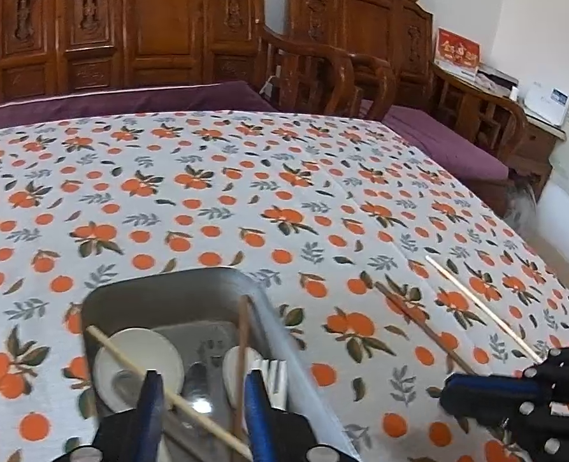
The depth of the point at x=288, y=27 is 135 centimetres.
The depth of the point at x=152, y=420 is 9 centimetres.
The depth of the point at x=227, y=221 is 42 centimetres.
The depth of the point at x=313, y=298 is 35 centimetres.
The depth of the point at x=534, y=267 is 50 centimetres.
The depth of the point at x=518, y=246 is 55 centimetres.
